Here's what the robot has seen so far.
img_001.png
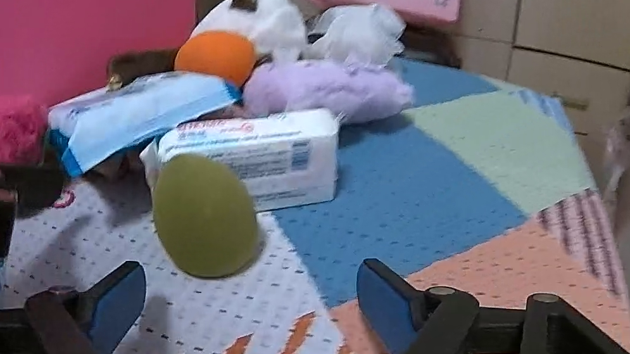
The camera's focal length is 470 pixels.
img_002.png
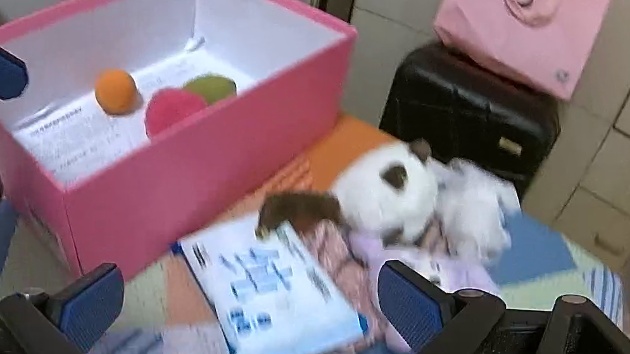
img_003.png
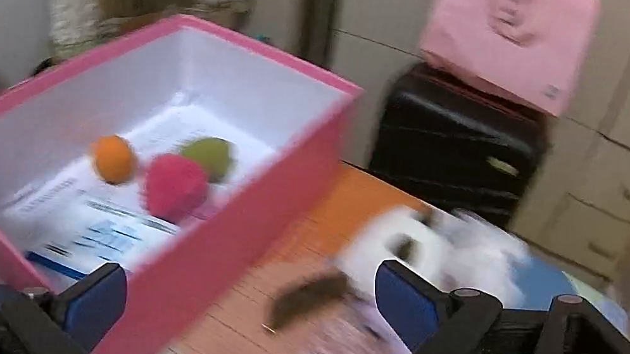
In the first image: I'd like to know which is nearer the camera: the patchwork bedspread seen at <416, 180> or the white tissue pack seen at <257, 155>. white tissue pack
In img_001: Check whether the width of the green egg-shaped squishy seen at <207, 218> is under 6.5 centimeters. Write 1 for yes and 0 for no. 1
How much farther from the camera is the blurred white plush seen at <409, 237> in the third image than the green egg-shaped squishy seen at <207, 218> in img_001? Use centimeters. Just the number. 14.5
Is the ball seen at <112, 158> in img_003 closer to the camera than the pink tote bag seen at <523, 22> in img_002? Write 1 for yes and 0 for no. 1
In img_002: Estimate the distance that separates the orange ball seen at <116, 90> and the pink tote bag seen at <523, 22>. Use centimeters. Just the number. 76.9
